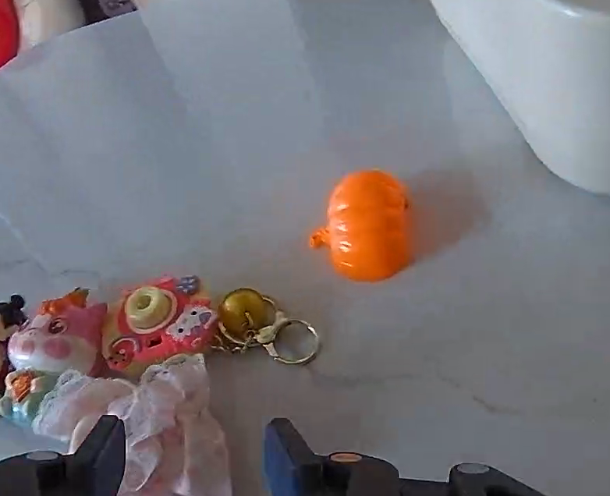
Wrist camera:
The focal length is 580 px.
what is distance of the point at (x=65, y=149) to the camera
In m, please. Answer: 0.39 metres
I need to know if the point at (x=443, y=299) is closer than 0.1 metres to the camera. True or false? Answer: False
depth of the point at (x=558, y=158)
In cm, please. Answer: 25 centimetres
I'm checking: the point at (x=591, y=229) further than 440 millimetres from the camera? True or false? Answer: False
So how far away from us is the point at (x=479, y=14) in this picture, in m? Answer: 0.28 metres
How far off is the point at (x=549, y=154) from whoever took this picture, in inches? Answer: 10 inches
